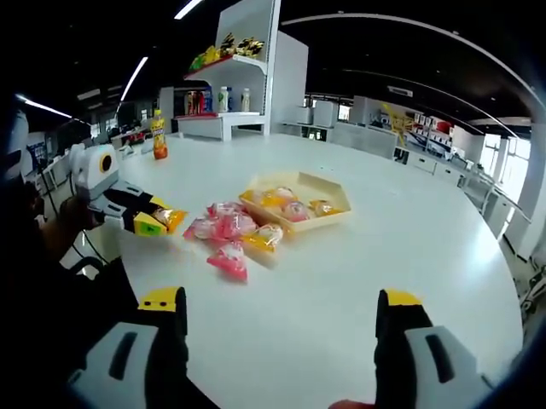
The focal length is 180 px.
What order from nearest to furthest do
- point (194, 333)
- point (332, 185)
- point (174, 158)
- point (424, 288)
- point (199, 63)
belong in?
point (194, 333)
point (424, 288)
point (332, 185)
point (174, 158)
point (199, 63)

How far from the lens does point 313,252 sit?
244 millimetres

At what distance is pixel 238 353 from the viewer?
11.8 cm

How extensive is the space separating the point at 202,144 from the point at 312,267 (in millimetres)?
909

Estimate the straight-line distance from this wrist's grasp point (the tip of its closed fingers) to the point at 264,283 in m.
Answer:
0.082

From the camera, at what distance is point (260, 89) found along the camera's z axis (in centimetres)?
102.7

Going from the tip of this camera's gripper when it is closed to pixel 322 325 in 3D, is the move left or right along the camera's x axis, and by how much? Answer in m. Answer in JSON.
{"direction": "right", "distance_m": 0.031}

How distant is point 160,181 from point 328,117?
94.43 inches

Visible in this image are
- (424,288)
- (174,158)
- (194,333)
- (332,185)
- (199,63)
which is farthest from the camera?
(199,63)

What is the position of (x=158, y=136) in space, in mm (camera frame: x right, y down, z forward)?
(-511, -286, 585)

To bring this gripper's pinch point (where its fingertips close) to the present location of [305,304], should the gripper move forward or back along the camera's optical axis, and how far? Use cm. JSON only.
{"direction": "forward", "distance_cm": 4.4}

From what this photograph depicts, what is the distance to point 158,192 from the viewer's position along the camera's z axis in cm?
37.5

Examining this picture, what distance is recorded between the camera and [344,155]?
0.820 metres

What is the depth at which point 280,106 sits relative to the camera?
265.2 centimetres

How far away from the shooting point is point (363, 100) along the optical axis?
4.902 m

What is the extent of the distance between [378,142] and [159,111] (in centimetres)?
120.1

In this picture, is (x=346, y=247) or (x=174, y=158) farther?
(x=174, y=158)

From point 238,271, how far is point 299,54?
3832mm

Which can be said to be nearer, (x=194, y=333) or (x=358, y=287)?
(x=194, y=333)

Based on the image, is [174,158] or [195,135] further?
[195,135]

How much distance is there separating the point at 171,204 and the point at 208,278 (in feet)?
0.713

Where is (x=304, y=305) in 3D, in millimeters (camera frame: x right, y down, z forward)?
(25, 108, 171)

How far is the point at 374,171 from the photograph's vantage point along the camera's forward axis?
63.1cm

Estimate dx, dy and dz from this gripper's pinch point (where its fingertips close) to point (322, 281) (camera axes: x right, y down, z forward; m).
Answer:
(0.039, 0.038, 0.073)

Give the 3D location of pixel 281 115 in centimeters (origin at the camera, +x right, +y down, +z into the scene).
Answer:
(0.7, -149.6, 274.0)

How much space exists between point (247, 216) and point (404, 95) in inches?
272.86

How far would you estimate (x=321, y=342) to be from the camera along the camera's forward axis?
13.1 centimetres
